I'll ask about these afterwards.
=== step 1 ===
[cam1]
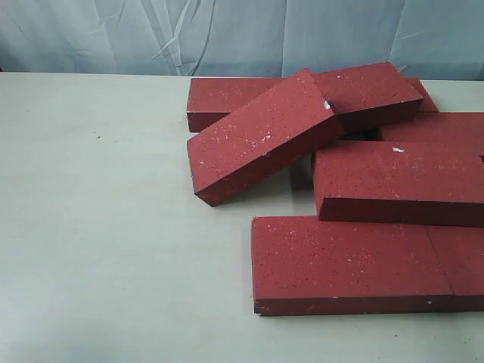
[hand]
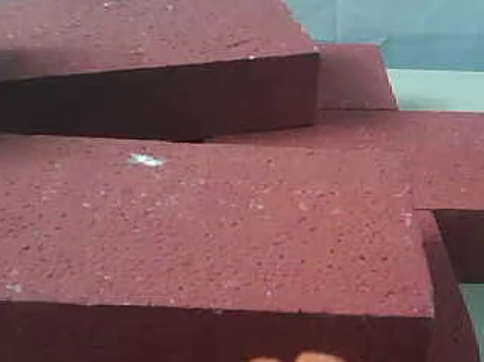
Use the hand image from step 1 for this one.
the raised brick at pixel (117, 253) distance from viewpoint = 27.9 centimetres
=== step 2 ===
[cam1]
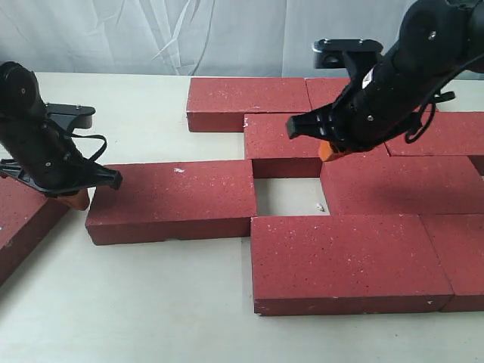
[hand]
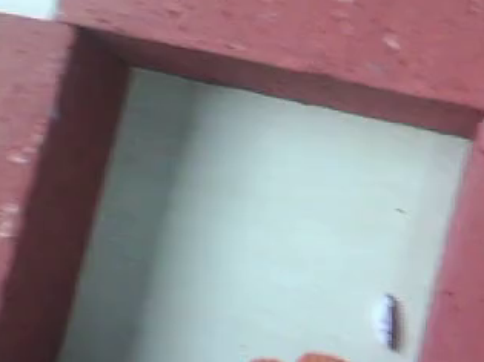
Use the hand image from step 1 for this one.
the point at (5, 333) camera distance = 26.4 centimetres
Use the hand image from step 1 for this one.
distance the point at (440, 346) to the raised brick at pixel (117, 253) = 13.8 centimetres
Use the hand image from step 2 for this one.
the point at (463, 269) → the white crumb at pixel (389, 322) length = 5.2 centimetres
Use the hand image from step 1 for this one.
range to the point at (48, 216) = 30.0 centimetres
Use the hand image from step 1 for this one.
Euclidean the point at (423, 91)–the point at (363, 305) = 42.3 centimetres
